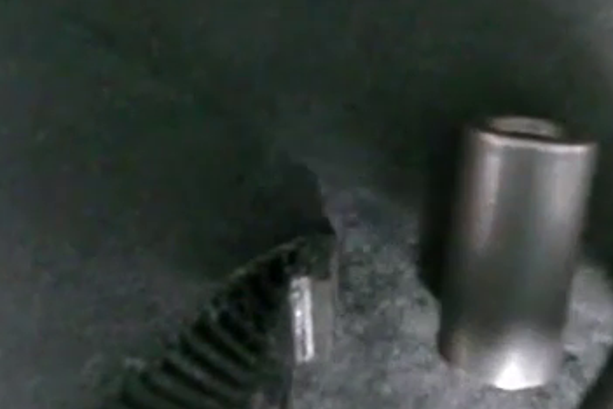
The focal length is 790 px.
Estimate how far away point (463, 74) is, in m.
0.103
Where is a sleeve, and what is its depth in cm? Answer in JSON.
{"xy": [512, 242], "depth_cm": 9.6}
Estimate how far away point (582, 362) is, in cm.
11.6
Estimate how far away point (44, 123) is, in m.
0.106
